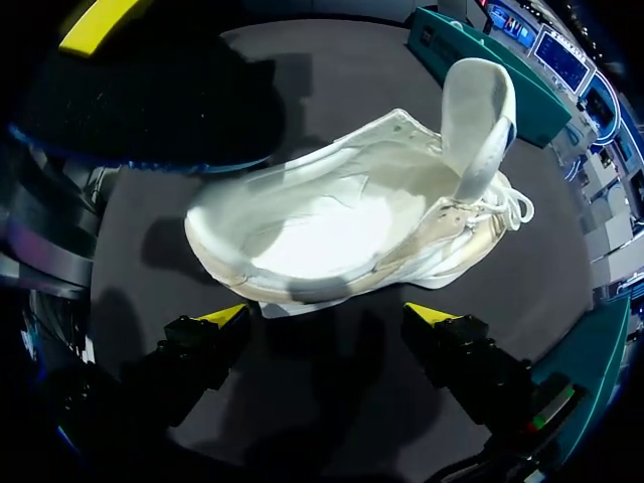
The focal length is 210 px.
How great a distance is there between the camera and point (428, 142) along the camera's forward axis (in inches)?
4.50

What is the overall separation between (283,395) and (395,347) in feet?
0.359

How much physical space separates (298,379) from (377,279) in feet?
0.412

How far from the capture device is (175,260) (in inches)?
7.19

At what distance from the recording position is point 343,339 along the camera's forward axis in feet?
0.541

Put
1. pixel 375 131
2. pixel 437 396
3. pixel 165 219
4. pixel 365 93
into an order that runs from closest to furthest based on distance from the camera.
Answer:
pixel 375 131 < pixel 437 396 < pixel 165 219 < pixel 365 93

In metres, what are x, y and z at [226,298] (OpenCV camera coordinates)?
(-0.090, 0.061, 0.173)

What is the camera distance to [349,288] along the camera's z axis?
0.101 meters

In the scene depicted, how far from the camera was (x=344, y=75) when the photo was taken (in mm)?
300

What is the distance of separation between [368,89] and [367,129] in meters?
0.258

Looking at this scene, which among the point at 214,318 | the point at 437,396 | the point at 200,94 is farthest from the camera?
the point at 437,396

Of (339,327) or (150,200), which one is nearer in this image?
(339,327)

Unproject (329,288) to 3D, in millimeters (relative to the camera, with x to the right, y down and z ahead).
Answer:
(2, 27, 99)

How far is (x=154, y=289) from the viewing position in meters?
0.170

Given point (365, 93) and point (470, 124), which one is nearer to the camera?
point (470, 124)

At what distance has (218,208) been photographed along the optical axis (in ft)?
0.280

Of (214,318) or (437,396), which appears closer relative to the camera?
(214,318)

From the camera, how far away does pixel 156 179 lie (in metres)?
0.219

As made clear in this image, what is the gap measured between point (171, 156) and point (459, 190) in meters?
0.104

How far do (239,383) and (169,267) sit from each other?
0.138 metres

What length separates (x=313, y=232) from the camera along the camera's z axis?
17.3 cm

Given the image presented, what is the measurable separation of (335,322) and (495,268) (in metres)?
0.192

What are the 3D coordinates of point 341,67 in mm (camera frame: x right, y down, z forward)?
(29, -306, 312)
